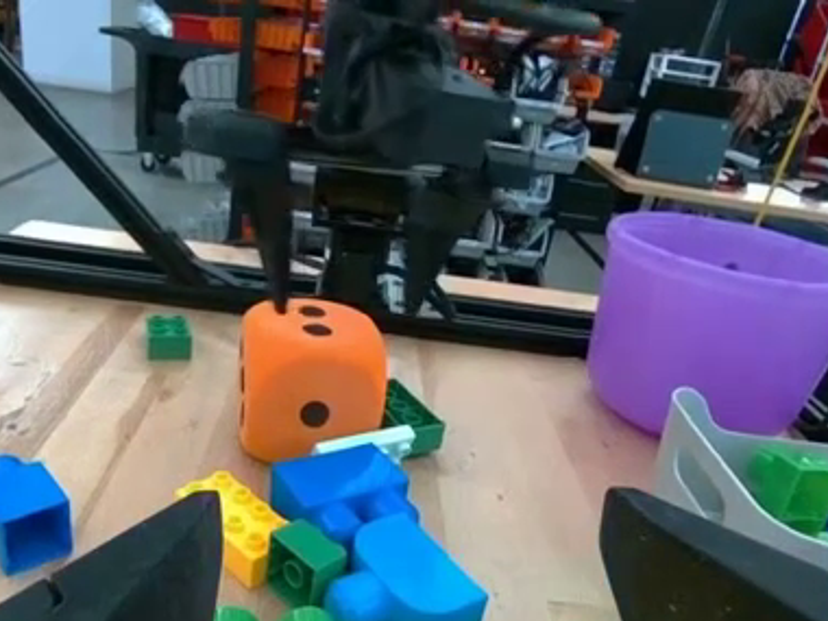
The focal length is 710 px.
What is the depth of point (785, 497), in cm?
36.8
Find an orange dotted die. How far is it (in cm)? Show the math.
Location: (310, 347)
Opposite edges: (240, 380), (384, 380)
Apparent size = 384 - 240 = 144 px
Physical size ≈ 8.1 cm
Distance = focal length × physical size / apparent size = 710 × 8.1 / 144 = 39.9 cm
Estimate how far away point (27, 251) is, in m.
0.634
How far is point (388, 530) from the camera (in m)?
0.333
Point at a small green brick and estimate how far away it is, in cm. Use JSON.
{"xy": [796, 478], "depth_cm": 36.3}
